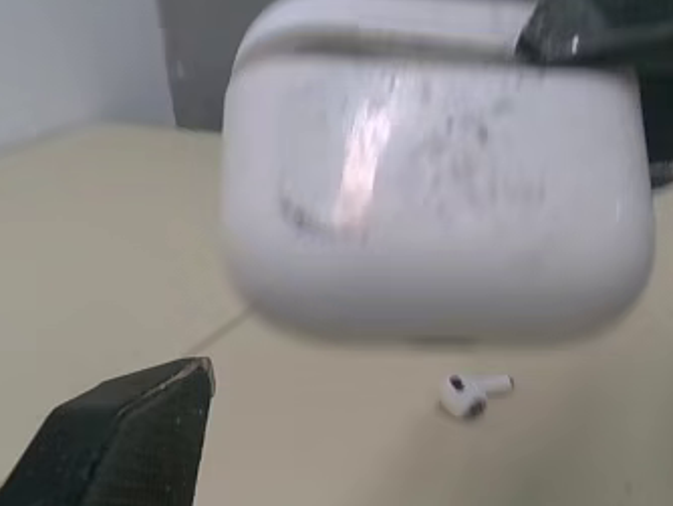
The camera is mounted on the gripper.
### How far is point <635, 192> to point <99, 103>?
A. 83.4 cm
B. 39.6 cm
C. 368.8 cm
D. 175.4 cm
A

### Which one is more distant from the lens: point <99, 103> or point <635, 192>?
A. point <99, 103>
B. point <635, 192>
A

### Where along the depth axis is point <351, 123>, counting from the camera?
A. 8.7 cm
B. 3.9 cm
C. 5.8 cm
D. 13.0 cm
A

### Please tell me the depth of point <426, 192> as seen from the camera.
A. 8.3 cm
B. 5.5 cm
C. 12.7 cm
D. 3.6 cm
A

